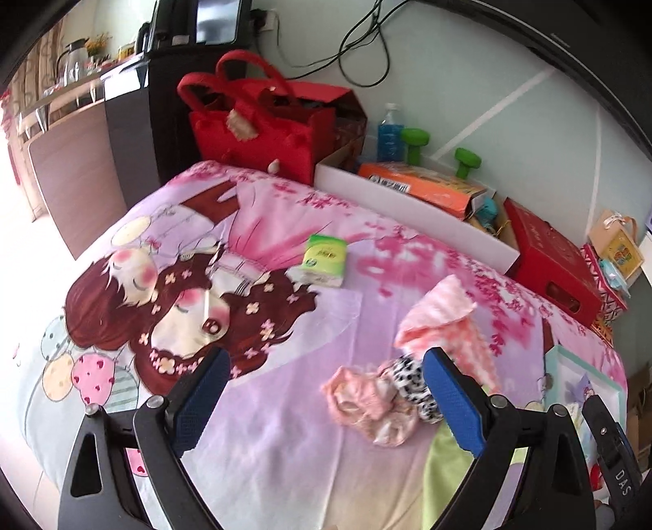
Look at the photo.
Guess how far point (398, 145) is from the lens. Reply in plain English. Roughly 56 centimetres from the viewpoint.
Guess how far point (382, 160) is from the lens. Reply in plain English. Roughly 60 centimetres from the viewpoint.
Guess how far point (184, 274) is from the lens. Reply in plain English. Roughly 26 centimetres from the viewpoint.
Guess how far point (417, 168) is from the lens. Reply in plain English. Roughly 50 centimetres from the viewpoint.
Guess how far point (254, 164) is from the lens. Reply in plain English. Roughly 46 centimetres from the viewpoint.
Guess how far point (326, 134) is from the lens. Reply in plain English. Roughly 41 centimetres from the viewpoint.
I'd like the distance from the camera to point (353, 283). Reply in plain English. I'd estimate 29 centimetres.
